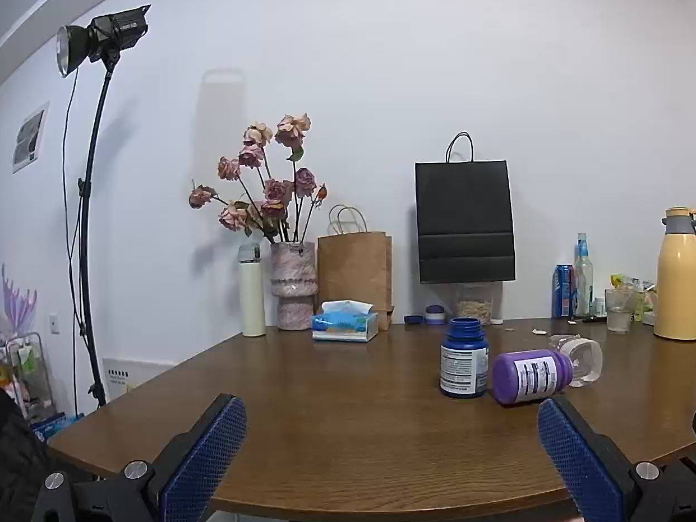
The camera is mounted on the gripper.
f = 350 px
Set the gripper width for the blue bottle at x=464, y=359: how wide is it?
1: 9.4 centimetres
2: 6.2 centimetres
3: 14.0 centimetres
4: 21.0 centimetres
2
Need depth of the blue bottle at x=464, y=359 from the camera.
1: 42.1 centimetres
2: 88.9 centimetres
1
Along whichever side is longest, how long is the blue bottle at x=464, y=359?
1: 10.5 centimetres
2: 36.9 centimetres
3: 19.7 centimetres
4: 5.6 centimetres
1
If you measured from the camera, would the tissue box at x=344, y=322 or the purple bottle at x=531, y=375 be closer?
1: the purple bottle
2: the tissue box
1
